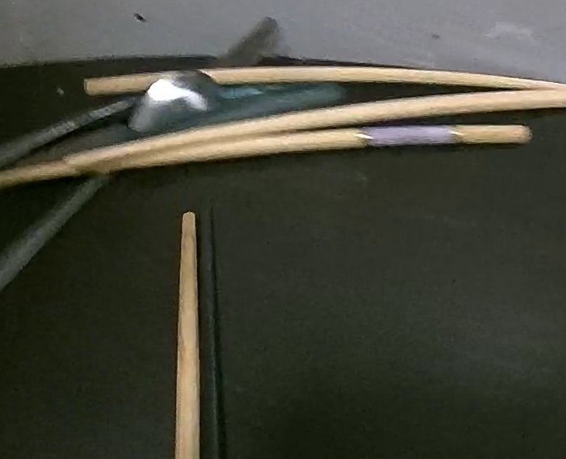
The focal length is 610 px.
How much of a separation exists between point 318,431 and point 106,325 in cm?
9.3

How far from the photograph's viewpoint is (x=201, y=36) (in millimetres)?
331

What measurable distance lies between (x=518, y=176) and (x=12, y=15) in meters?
0.311

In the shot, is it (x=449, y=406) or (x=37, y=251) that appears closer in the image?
(x=449, y=406)

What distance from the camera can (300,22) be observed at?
0.307 m

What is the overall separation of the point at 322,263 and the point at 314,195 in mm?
37

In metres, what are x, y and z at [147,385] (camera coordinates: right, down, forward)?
(-0.047, 0.054, 0.206)

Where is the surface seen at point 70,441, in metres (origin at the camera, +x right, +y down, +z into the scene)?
(-0.073, 0.072, 0.193)

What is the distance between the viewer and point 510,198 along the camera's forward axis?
0.808ft

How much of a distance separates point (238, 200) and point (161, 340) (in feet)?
0.242

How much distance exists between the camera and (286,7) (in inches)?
11.92

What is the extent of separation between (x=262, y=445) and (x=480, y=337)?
0.083 meters

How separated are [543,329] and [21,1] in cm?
33.7

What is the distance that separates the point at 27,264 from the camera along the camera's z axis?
256 mm

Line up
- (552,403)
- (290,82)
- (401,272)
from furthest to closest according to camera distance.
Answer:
1. (290,82)
2. (401,272)
3. (552,403)

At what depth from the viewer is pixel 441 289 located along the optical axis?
0.219 metres

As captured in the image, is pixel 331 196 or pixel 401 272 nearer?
pixel 401 272

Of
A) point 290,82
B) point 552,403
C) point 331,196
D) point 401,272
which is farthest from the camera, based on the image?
point 290,82

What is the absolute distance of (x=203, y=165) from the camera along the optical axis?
28.4cm

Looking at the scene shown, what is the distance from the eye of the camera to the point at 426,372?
196mm

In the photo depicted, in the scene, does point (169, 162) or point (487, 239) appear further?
point (169, 162)

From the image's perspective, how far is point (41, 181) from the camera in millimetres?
291

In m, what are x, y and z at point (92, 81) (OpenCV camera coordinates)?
(-0.107, -0.089, 0.338)
